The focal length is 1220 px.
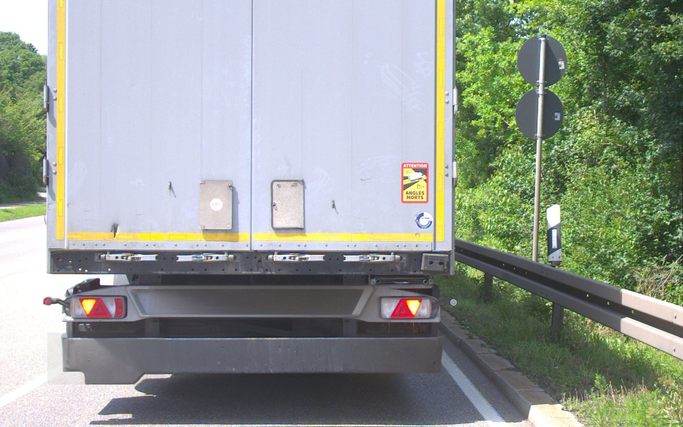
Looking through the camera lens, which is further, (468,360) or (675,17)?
(675,17)

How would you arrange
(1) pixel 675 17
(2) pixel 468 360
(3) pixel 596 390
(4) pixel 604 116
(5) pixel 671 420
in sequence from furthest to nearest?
(4) pixel 604 116, (1) pixel 675 17, (2) pixel 468 360, (3) pixel 596 390, (5) pixel 671 420

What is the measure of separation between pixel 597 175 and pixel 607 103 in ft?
4.42

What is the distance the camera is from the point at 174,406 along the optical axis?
7.97 meters

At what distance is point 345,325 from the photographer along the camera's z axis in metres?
8.17

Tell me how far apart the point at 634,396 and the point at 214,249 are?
308 centimetres

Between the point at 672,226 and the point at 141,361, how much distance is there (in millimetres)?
9279

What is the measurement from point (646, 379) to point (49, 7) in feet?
17.0

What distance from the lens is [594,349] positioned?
10858mm

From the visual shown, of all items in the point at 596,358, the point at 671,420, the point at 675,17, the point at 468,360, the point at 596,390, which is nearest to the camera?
the point at 671,420

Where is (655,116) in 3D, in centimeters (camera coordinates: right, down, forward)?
(450, -130, 1736)

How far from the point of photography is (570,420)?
770cm

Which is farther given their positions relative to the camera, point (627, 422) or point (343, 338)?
point (343, 338)

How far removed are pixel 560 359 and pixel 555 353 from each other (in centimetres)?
20

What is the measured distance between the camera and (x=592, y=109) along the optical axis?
21.7 meters

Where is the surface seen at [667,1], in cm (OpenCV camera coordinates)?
(377, -237, 1403)

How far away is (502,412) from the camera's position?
331 inches

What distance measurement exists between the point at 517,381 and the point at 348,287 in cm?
151

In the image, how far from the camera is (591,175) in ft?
59.8

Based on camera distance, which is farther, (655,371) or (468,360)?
(468,360)

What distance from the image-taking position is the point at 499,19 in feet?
97.9

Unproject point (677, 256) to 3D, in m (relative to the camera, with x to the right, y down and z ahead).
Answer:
(4.35, 0.61, 15.70)

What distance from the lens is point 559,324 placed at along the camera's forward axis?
36.4 ft
